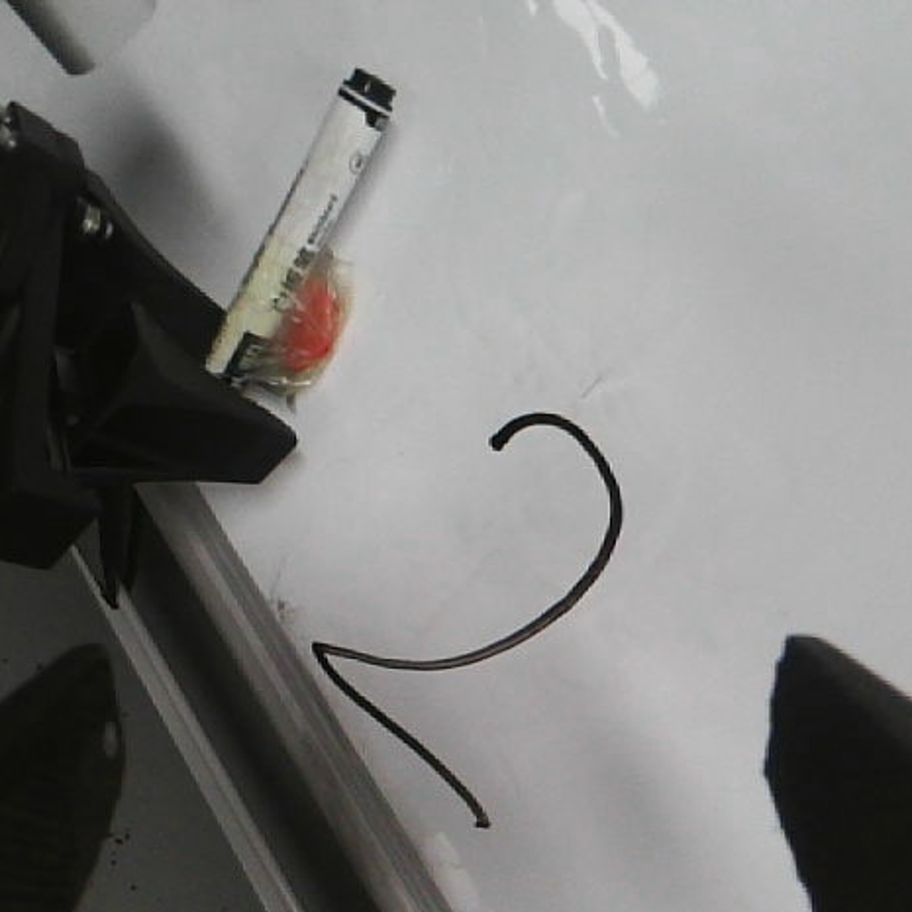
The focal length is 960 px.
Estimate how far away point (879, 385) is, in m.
0.217
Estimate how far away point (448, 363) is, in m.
0.276
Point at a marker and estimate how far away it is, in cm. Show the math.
Location: (348, 136)
Edge pixels: (277, 216), (326, 241)
Size in the image = sqrt((326 - 277)^2 + (241 - 216)^2) = 55 px
Physical size ≈ 1.6 cm
Distance = focal length * physical size / size in the image = 960 * 1.6 / 55 = 27.9 cm
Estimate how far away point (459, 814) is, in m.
0.276
